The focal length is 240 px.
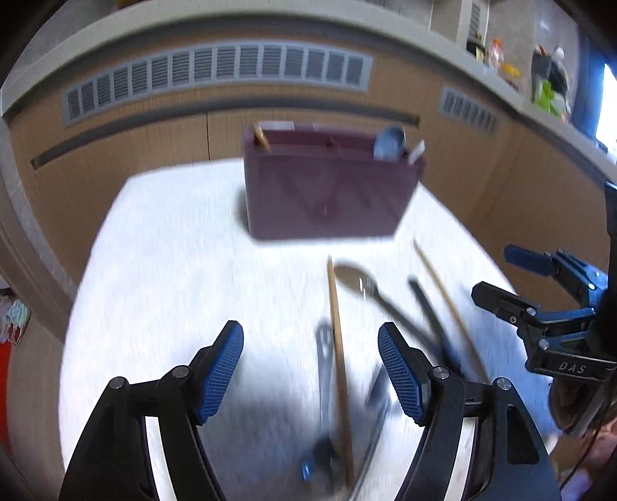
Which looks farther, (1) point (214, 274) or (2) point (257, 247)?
(2) point (257, 247)

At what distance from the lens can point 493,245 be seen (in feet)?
2.160

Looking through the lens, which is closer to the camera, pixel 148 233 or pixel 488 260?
pixel 148 233

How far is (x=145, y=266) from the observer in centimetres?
20.5

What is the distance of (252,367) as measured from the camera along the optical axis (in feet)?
0.518

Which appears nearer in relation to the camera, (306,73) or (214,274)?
(214,274)

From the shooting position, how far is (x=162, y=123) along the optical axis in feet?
0.988

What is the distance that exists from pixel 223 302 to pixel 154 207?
194mm

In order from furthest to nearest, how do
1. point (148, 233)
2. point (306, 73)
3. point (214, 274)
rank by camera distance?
point (306, 73) > point (148, 233) > point (214, 274)

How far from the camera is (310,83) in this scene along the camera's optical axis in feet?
1.076

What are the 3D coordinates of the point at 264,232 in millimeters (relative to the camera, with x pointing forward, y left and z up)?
(238, 46, 29)

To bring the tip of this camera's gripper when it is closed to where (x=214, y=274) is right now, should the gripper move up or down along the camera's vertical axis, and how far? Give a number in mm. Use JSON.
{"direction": "up", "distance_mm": 21}

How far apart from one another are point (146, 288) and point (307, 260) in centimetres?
16.4

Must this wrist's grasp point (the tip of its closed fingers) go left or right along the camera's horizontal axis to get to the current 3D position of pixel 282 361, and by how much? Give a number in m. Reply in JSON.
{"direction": "left", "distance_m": 0.020}

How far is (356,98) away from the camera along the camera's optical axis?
36.7 cm

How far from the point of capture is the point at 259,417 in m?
0.132

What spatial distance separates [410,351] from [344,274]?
0.150m

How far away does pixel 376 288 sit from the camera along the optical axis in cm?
22.4

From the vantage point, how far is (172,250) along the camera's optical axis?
0.225 m

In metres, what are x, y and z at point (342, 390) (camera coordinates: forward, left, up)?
(0.153, -0.024, -0.095)

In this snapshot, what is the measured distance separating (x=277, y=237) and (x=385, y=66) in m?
0.396

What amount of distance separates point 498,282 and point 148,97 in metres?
0.613

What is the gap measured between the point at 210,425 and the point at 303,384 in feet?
0.243

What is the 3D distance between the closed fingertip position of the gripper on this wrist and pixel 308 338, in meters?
0.057

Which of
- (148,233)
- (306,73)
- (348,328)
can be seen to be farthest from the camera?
(306,73)

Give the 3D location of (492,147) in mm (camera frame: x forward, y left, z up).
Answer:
(518, -578, 359)

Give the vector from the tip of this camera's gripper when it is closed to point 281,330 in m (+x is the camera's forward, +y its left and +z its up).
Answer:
(0.052, 0.022, -0.021)
